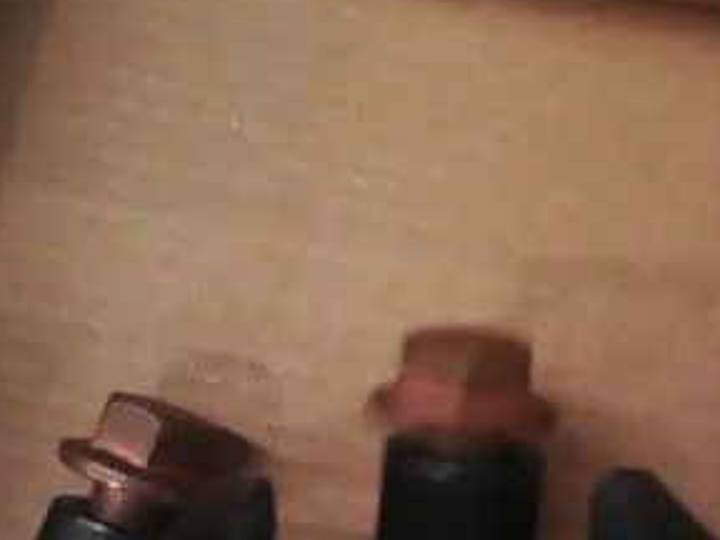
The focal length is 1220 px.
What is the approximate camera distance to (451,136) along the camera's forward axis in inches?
5.67

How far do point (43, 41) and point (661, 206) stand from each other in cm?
7.8

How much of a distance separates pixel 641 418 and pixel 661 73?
4.1 cm

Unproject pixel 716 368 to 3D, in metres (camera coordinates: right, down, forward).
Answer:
(0.040, 0.011, 0.136)

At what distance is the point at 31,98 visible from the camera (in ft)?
0.50

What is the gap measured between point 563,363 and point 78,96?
6.7cm

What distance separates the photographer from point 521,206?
0.14 m

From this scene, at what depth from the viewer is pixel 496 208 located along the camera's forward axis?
14.2cm

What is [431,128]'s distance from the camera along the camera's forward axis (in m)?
0.14

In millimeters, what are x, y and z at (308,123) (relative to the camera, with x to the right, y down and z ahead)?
(-6, -18, 147)

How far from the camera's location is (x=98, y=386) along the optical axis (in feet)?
0.47

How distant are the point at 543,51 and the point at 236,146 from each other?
0.127ft

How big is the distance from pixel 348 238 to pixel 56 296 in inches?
1.39

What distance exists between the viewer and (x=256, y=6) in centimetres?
15.0

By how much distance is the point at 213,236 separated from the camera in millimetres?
146

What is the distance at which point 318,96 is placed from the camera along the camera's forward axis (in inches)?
5.79

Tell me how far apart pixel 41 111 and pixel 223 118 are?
0.02 metres

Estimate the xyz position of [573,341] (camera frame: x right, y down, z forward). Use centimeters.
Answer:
(2.4, 0.8, 13.8)
